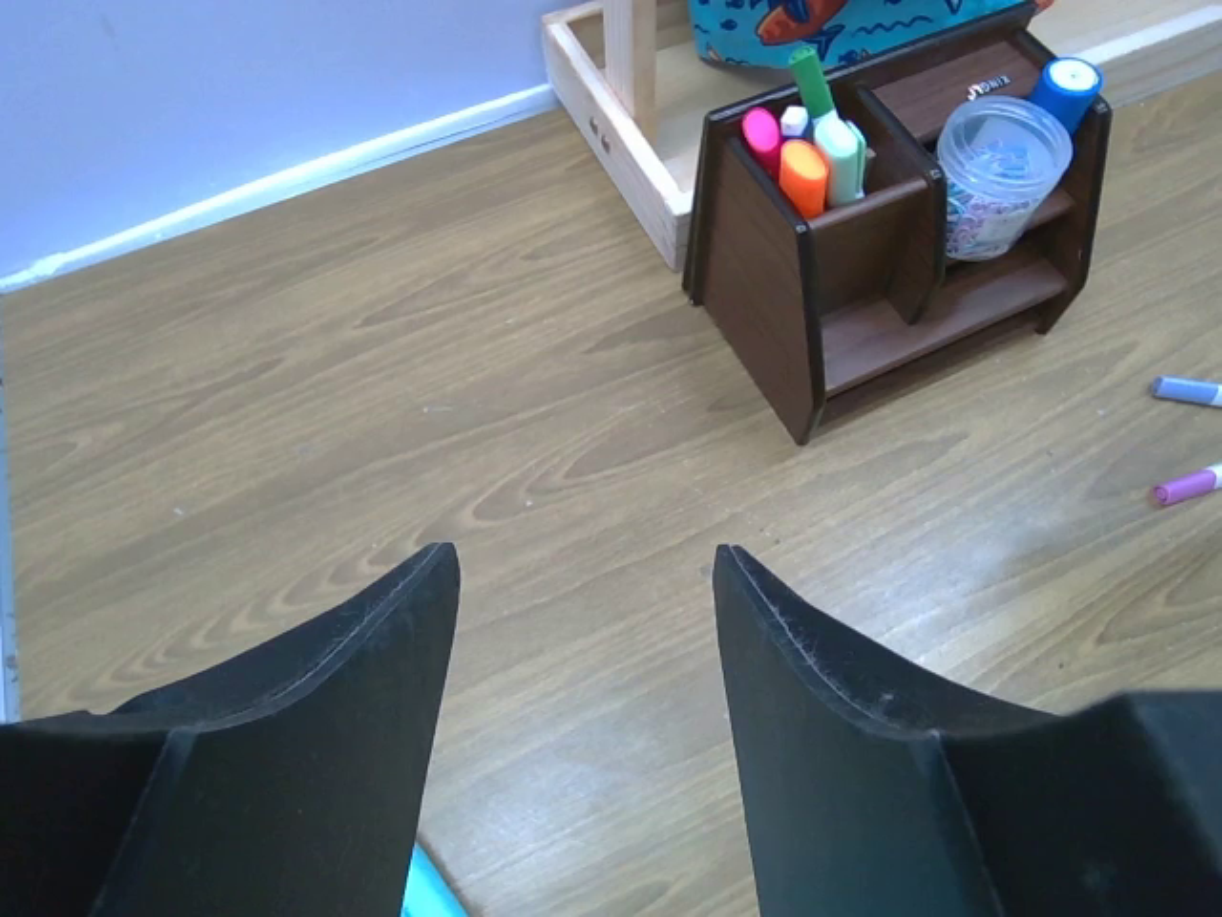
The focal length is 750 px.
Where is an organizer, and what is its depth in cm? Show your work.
Position in the image: (863, 291)
Endpoints: (840, 73), (960, 337)
Size in pixels = sqrt((960 - 840)^2 + (337 - 73)^2) = 290 px
Actual size: about 15.6 cm
Distance from the camera = focal length * actual size / size in pixels = 750 * 15.6 / 290 = 40.3 cm
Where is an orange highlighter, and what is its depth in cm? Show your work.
Position in the image: (804, 170)
Endpoints: (803, 142), (803, 214)
Size in pixels = 214 - 142 = 72 px
Actual size: about 3.2 cm
Distance from the camera = focal length * actual size / size in pixels = 750 * 3.2 / 72 = 33.3 cm
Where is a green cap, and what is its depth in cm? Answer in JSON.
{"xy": [804, 62], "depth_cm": 33.7}
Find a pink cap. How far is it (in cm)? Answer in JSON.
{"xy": [760, 128], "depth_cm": 35.7}
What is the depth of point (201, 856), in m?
0.062
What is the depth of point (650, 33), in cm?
45.9
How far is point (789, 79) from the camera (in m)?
0.587
